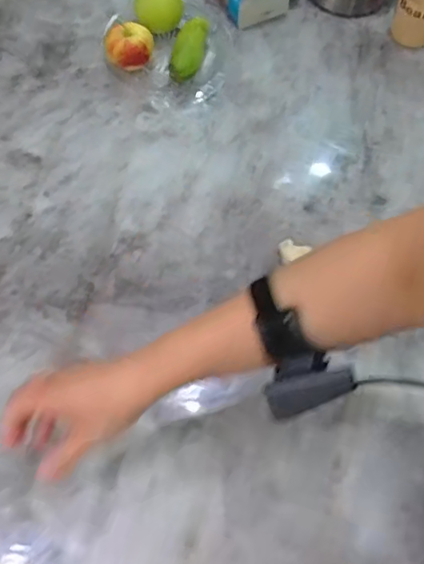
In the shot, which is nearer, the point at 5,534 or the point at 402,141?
the point at 5,534

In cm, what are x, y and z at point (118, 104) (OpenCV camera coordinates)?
(-13.3, -25.5, 81.6)

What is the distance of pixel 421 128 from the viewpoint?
852 millimetres

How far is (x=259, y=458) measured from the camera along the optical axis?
637 mm

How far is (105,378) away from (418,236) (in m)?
0.27

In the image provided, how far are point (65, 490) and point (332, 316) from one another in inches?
13.63

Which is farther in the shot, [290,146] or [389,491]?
[290,146]

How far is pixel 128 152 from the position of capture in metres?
0.79

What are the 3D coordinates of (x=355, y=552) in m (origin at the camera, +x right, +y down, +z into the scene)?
(0.142, 0.266, 0.605)

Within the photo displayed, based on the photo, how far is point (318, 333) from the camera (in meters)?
0.45

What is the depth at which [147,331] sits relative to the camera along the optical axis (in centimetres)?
68.6

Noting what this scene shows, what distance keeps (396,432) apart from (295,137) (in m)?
0.42

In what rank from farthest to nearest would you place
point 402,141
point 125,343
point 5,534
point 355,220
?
point 402,141 → point 355,220 → point 125,343 → point 5,534

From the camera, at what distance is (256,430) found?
2.121 ft

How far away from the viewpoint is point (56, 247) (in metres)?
0.73

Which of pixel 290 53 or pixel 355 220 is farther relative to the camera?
pixel 290 53

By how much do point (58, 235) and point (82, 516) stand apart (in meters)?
0.33

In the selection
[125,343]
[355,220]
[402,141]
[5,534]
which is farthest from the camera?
[402,141]

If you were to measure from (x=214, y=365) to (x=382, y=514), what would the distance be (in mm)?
285

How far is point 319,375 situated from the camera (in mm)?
462

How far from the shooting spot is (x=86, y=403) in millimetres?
488

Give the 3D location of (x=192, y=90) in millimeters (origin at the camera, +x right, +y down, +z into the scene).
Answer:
(-28, -277, 826)
